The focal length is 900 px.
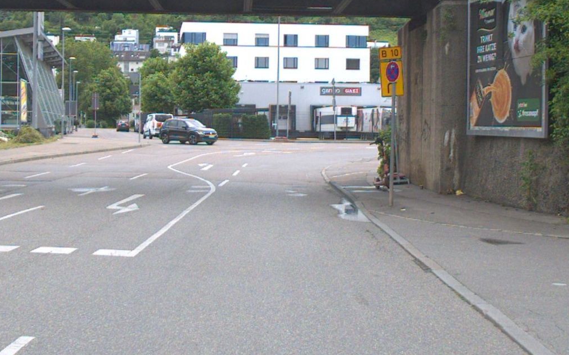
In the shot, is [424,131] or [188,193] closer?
[188,193]

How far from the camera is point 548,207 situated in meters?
16.5

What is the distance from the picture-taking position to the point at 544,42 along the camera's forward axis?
15607mm

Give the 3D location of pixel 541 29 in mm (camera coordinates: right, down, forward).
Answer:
(4605, -2541, 16461)

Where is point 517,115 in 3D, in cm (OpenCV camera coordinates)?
(446, -114, 1767)

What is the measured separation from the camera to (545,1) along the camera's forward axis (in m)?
15.6

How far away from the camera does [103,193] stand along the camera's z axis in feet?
68.5

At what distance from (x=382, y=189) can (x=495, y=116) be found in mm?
4640

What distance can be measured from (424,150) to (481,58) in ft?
12.8

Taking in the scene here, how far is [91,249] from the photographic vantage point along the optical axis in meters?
11.3

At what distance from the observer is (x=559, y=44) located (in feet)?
50.2

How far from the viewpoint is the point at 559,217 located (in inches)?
617

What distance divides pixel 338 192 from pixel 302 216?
22.8ft

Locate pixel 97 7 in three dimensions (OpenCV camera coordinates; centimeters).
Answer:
(-526, -457, 2497)

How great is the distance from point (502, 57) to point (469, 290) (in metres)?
9.88

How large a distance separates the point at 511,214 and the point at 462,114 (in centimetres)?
479

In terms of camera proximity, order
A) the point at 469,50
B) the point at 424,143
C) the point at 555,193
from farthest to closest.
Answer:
the point at 424,143, the point at 469,50, the point at 555,193

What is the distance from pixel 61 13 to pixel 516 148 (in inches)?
536

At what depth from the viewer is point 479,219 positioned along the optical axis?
51.9ft

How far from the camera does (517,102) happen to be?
1755 cm

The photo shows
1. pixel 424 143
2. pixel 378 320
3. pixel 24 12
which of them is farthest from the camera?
pixel 24 12

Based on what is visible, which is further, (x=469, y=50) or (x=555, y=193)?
(x=469, y=50)

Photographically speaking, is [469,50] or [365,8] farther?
[365,8]
